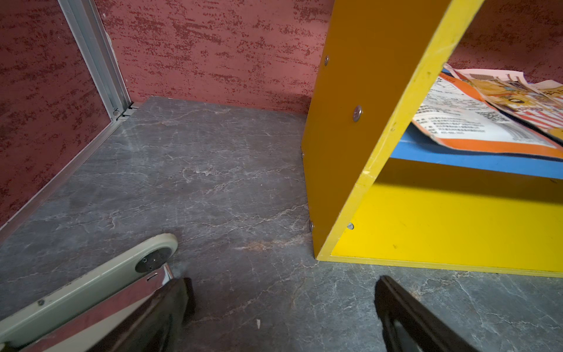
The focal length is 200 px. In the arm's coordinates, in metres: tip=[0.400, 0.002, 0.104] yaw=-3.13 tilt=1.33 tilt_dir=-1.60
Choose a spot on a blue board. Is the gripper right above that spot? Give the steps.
Blue board: at (417, 148)
Where the gripper would land: (263, 338)
Gap right in the picture ≈ 0.079 m
Gap up in the picture ≈ 0.061 m
Picture right, in the arm's axes = (cos(yaw), sin(yaw)) = (cos(-3.13), sin(-3.13)) = (-1.000, -0.012)
Picture up, in the arm's axes = (-sin(yaw), cos(yaw)) = (0.012, -1.000)
Move = gap right × picture right + gap up × picture up = 0.079 × (-1.000, -0.012) + 0.061 × (0.012, -1.000) = (-0.078, -0.062) m
Target = tip + move = (0.400, 0.002) + (-0.078, -0.062) = (0.322, -0.060) m
Length of the move = √((-0.078)² + (-0.062)²) = 0.100 m
Lined up (within 0.02 m)? 0.100 ≥ 0.02, so no
